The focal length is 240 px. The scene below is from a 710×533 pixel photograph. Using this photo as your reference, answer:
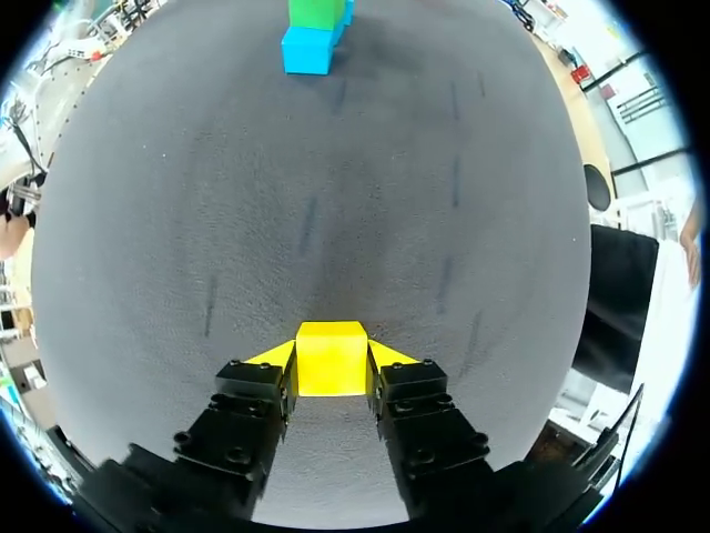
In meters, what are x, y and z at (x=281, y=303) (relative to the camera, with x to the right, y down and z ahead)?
(-0.031, 0.023, 0.119)

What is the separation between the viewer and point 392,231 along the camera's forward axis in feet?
0.406

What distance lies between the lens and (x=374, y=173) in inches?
4.89

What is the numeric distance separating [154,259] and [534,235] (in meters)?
0.264

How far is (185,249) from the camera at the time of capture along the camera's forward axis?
116 mm

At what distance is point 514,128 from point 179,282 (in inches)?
10.79

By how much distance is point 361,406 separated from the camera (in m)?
0.120

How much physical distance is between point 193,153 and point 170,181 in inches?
0.92

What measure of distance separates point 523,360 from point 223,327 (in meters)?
0.212

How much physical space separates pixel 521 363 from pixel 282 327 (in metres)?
0.178

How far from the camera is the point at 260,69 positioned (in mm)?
122

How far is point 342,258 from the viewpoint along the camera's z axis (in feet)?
0.399

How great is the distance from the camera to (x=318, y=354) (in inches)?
3.52

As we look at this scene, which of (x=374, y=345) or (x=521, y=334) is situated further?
(x=521, y=334)

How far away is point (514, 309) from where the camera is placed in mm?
128

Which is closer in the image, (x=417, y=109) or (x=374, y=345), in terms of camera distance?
(x=374, y=345)

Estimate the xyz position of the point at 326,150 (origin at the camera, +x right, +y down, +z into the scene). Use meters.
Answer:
(-0.008, -0.062, 0.123)

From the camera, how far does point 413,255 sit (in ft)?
0.407

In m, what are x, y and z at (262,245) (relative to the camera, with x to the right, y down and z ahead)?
(-0.041, -0.007, 0.119)

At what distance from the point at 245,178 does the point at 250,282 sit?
0.058m
